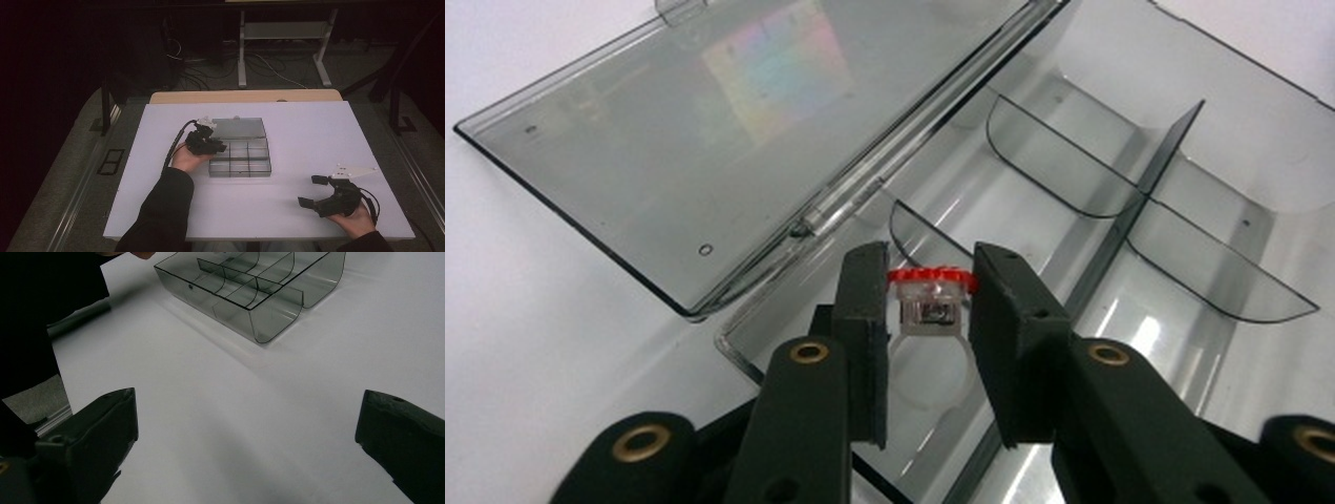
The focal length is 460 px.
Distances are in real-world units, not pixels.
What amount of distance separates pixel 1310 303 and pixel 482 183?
257mm

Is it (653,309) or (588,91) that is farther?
(588,91)

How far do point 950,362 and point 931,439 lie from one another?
0.076 ft

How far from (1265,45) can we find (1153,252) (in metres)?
0.170

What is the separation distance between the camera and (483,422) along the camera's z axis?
0.114 metres

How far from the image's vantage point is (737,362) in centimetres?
12.7

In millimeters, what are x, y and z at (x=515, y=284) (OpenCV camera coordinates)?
(-107, 9, 129)

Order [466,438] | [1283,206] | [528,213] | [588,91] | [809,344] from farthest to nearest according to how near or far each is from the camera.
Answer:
[1283,206] > [588,91] > [528,213] > [466,438] > [809,344]

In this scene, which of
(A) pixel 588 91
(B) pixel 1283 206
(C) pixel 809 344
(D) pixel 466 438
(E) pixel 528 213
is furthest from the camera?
(B) pixel 1283 206

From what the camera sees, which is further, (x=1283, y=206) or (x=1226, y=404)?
(x=1283, y=206)

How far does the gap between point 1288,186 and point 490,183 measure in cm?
28.1

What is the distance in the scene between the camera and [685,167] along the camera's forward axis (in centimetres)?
15.3

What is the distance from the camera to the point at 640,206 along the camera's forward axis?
0.145m

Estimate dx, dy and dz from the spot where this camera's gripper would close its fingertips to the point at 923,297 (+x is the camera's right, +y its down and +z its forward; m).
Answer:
(-0.003, 0.001, -0.024)

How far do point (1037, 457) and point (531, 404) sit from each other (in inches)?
5.39

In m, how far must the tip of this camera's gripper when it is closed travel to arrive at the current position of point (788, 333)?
0.048

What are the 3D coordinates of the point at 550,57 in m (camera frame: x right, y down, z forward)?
(-0.124, -0.071, 0.165)

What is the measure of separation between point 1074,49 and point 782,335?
16.4 centimetres

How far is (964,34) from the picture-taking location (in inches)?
8.08

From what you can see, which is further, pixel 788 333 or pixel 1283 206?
pixel 1283 206

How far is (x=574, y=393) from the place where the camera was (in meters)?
0.120

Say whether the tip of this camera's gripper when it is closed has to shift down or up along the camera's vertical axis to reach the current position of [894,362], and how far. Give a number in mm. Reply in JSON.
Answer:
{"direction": "down", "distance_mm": 25}

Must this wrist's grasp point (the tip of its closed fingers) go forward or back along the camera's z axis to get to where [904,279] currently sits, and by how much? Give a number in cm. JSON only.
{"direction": "back", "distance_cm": 2.4}

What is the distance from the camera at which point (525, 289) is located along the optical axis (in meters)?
0.129

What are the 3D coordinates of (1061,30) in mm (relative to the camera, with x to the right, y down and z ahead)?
(69, -89, 182)

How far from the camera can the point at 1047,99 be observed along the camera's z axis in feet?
0.638

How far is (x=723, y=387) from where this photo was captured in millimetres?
126
